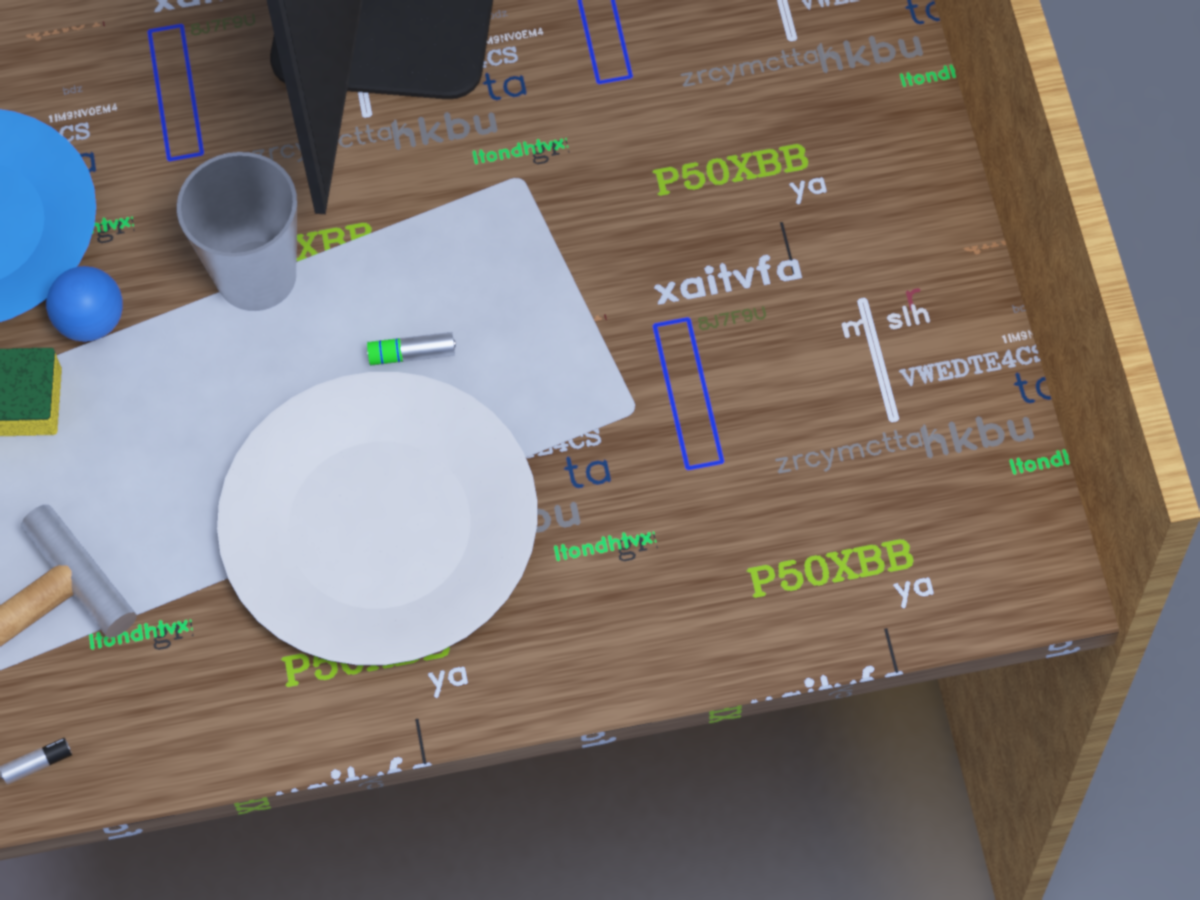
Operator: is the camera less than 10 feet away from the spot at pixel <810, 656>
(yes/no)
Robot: Yes.
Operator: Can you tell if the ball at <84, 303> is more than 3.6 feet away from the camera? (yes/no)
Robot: Yes.
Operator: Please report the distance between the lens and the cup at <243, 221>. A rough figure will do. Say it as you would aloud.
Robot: Seven feet.
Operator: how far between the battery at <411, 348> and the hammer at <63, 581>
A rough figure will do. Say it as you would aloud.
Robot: One foot.
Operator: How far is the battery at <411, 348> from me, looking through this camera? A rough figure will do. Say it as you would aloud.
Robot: Seven feet.
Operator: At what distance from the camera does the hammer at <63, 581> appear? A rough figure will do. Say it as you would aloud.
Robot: Seven feet.
